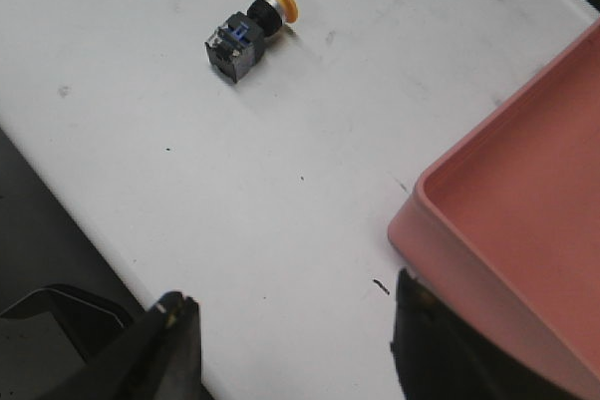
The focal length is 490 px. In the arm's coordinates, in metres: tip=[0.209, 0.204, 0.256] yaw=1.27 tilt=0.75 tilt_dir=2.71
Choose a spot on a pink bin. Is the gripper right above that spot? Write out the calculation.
Pink bin: pixel (499, 228)
Spot straight below the gripper: (256, 367)
Error right in the picture ≈ 0.186 m
Error up in the picture ≈ 0.099 m
Picture right, in the arm's axes = (cos(yaw), sin(yaw)) = (cos(1.27), sin(1.27)) = (0.296, 0.955)
Picture up, in the arm's axes = (-sin(yaw), cos(yaw)) = (-0.955, 0.296)
Move = error right · picture right + error up · picture up = 0.186 · (0.296, 0.955) + 0.099 · (-0.955, 0.296) = (-0.039, 0.207) m
Goal = tip + move = (0.209, 0.204) + (-0.039, 0.207) = (0.170, 0.411) m
Distance to move = √((-0.039)² + 0.207²) = 0.211 m
Lined up (within 0.02 m)? 0.211 ≥ 0.02, so no
